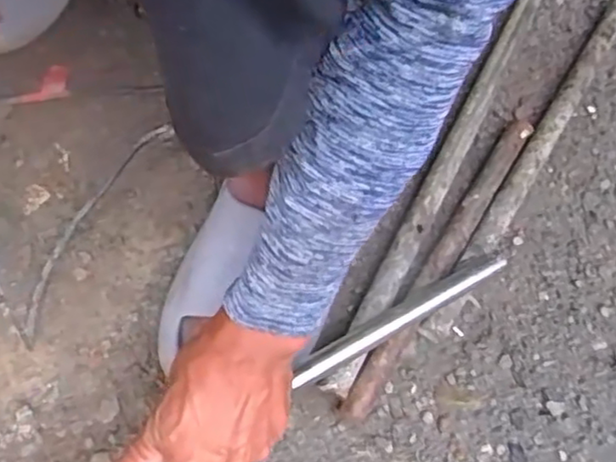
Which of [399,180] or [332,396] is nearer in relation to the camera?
[399,180]

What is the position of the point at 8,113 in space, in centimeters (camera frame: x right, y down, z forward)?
(-26.3, -10.4, 57.3)

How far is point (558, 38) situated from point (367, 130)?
395mm

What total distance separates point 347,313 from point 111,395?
19.6 centimetres

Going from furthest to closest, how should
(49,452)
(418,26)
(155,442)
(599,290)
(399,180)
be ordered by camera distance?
(599,290) > (49,452) > (155,442) > (399,180) > (418,26)

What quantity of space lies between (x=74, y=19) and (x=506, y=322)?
1.570 ft

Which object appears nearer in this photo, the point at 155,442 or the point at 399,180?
the point at 399,180

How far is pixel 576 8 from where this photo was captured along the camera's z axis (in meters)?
0.640

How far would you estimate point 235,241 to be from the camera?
1.566 ft

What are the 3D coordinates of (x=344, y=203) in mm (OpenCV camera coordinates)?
(20, -15, 346)

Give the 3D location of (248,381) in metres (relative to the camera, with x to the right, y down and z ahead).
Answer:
(-0.037, 0.093, 0.403)

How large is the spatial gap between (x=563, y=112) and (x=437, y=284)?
0.665 feet

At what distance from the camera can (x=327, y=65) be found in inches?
12.86

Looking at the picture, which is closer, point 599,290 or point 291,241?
point 291,241

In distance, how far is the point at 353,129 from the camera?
0.326 meters

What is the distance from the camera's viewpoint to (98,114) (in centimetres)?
58.0

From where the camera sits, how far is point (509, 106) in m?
0.606

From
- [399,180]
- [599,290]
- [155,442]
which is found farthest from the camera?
[599,290]

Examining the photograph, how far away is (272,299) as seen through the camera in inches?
14.70

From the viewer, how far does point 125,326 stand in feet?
1.697

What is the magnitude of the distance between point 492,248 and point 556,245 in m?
0.067

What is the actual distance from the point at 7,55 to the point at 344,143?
0.417 m

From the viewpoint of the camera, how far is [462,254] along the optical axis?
542 mm
